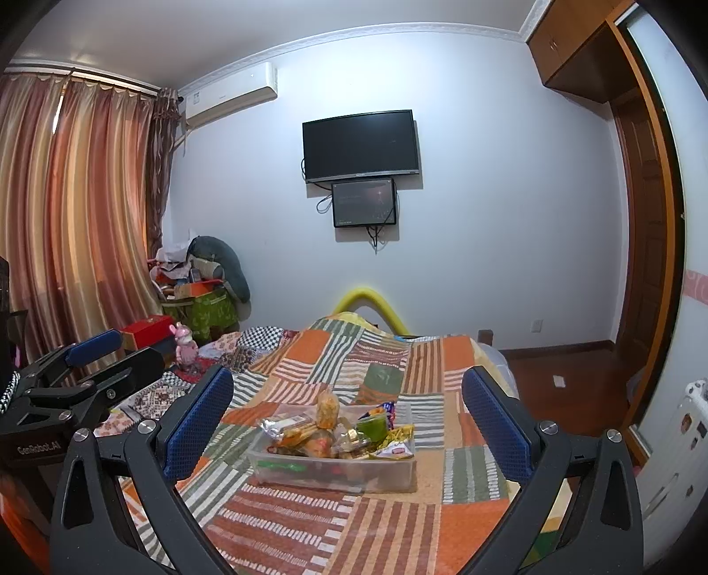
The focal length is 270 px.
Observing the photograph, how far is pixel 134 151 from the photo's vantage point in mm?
1471

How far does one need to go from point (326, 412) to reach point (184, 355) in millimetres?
1013

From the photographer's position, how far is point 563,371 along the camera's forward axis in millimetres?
1387

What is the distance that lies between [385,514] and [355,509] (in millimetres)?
44

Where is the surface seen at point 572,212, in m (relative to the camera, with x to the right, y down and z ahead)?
(1.579, -0.564, 1.354)

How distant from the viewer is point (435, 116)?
1.433m

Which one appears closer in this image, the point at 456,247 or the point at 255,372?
the point at 255,372

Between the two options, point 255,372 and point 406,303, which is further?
point 406,303

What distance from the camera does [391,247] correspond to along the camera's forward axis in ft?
5.619

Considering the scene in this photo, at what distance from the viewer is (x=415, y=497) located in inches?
12.12

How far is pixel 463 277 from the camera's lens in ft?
5.439

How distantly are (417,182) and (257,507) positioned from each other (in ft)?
5.673

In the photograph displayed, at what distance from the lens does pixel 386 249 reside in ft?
5.656

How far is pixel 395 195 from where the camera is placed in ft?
5.161

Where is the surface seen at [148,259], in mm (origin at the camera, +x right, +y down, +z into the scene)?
(-1596, -276, 1788)

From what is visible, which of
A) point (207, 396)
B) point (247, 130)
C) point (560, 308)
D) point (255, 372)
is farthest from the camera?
point (247, 130)

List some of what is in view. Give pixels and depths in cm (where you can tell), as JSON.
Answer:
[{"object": "green cup", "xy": [372, 428], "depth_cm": 37.6}, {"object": "clear plastic bin", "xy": [398, 471]}, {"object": "orange chip bag", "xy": [328, 409], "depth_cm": 41.7}, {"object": "patchwork bedspread", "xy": [381, 354], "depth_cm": 90.1}]

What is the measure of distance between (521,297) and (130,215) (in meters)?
2.845
